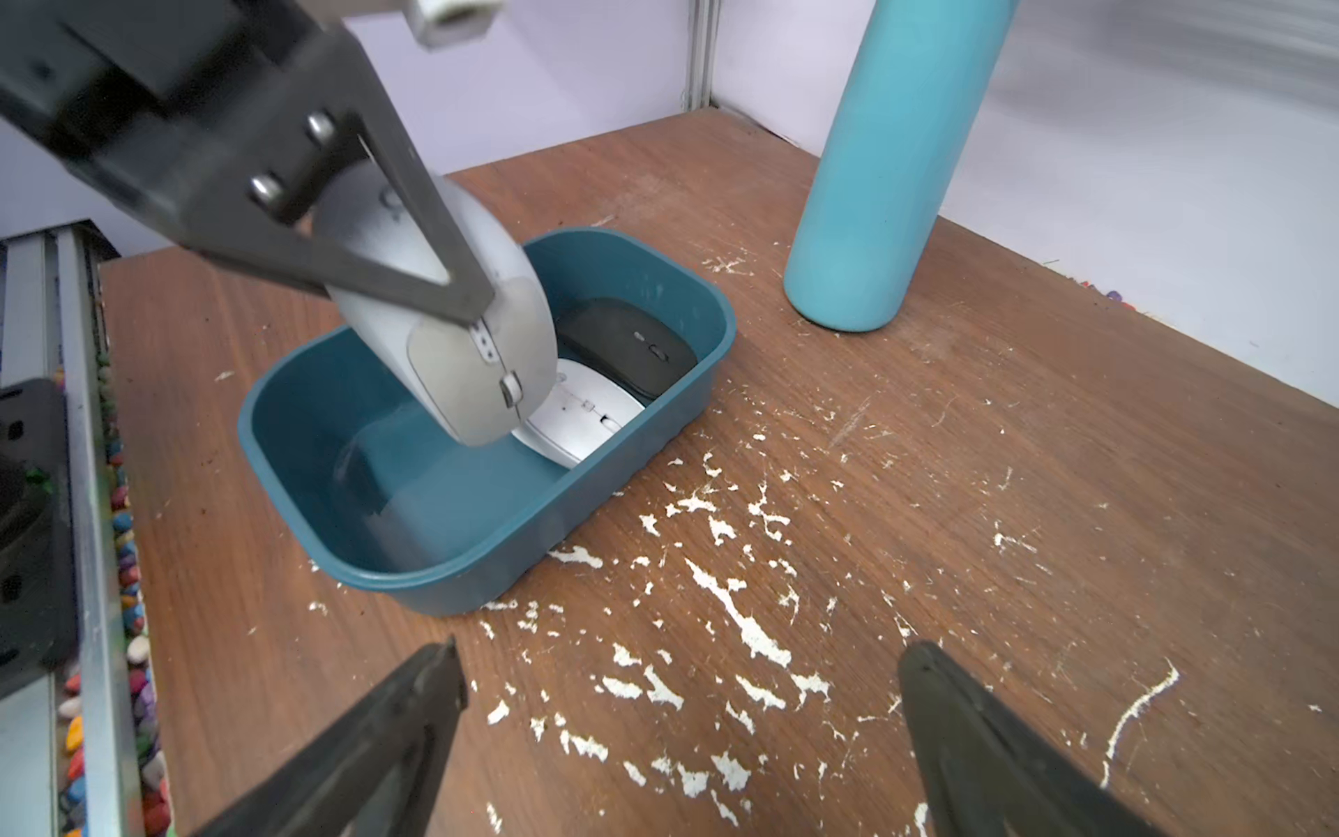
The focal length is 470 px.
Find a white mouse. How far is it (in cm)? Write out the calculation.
Pixel: (588, 408)
Opposite edges: (551, 459), (605, 377)
Apparent size = √((605 - 551)² + (459 - 377)²) = 98 px
Physical size ≈ 5.5 cm
Depth = focal length × physical size / apparent size = 470 × 5.5 / 98 = 26.4 cm
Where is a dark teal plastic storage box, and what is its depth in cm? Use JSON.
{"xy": [425, 518], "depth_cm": 25.4}
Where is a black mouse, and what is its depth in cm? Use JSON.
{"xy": [621, 341], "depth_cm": 31.7}
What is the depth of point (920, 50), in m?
0.26
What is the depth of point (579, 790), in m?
0.19
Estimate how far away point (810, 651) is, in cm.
23.1
